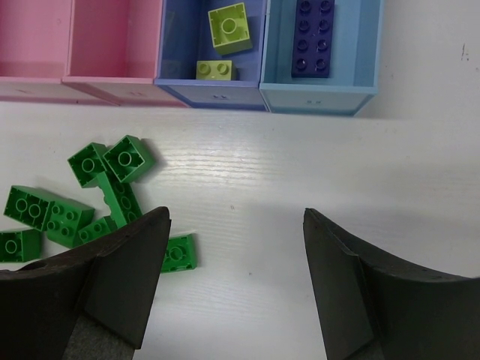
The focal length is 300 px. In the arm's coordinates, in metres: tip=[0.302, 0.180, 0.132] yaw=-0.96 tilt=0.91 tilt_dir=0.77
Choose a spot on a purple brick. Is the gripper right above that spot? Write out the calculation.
Purple brick: at (313, 22)
Going straight down, the gripper lands at: (268, 202)
Error right in the picture ≈ 0.041 m
Error up in the picture ≈ 0.152 m
Picture right, in the arm's axes = (cos(yaw), sin(yaw)) = (cos(-0.96), sin(-0.96)) = (0.574, -0.819)
Picture up, in the arm's axes = (-sin(yaw), cos(yaw)) = (0.819, 0.574)
Move = error right × picture right + error up × picture up = 0.041 × (0.574, -0.819) + 0.152 × (0.819, 0.574) = (0.148, 0.054) m
Goal = tip + move = (0.302, 0.180) + (0.148, 0.054) = (0.450, 0.234) m
Distance to move = √(0.148² + 0.054²) = 0.158 m
Lined up (within 0.02 m)? 0.158 ≥ 0.02, so no
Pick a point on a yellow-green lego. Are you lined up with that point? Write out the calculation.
Yellow-green lego: at (214, 69)
Going straight down, the gripper lands at: (268, 202)
Error right in the picture ≈ -0.042 m
Error up in the picture ≈ 0.114 m
Picture right, in the arm's axes = (cos(yaw), sin(yaw)) = (cos(-0.96), sin(-0.96)) = (0.574, -0.819)
Picture up, in the arm's axes = (-sin(yaw), cos(yaw)) = (0.819, 0.574)
Move = error right × picture right + error up × picture up = -0.042 × (0.574, -0.819) + 0.114 × (0.819, 0.574) = (0.069, 0.100) m
Goal = tip + move = (0.302, 0.180) + (0.069, 0.100) = (0.371, 0.280) m
Distance to move = √(0.069² + 0.100²) = 0.121 m
Lined up (within 0.02 m)? 0.121 ≥ 0.02, so no
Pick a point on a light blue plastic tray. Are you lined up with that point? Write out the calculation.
Light blue plastic tray: at (342, 94)
Going straight down, the gripper lands at: (268, 202)
Error right in the picture ≈ 0.057 m
Error up in the picture ≈ 0.073 m
Picture right, in the arm's axes = (cos(yaw), sin(yaw)) = (cos(-0.96), sin(-0.96)) = (0.574, -0.819)
Picture up, in the arm's axes = (-sin(yaw), cos(yaw)) = (0.819, 0.574)
Move = error right × picture right + error up × picture up = 0.057 × (0.574, -0.819) + 0.073 × (0.819, 0.574) = (0.093, -0.005) m
Goal = tip + move = (0.302, 0.180) + (0.093, -0.005) = (0.395, 0.175) m
Distance to move = √(0.093² + (-0.005)²) = 0.093 m
Lined up (within 0.02 m)? 0.093 ≥ 0.02, so no
